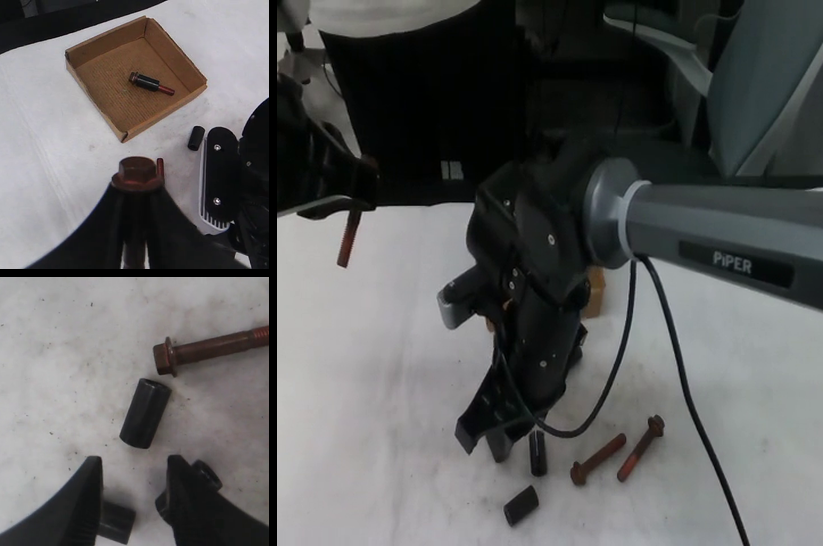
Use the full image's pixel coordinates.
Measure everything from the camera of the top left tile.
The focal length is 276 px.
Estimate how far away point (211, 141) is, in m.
0.228
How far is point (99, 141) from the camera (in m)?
0.388
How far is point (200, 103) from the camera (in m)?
0.448
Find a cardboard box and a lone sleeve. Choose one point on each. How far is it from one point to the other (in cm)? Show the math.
Cardboard box: pixel (103, 84), depth ≈ 42.7 cm
Lone sleeve: pixel (196, 137), depth ≈ 40.2 cm
Offset across the image ≈ 16.0 cm
Depth offset = 42.7 - 40.2 = 2.5 cm
Total distance = sqrt(offset across the image^2 + depth offset^2) = sqrt(16.0^2 + 2.5^2) = 16.2 cm
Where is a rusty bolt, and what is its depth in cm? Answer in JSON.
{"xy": [137, 173], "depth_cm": 10.0}
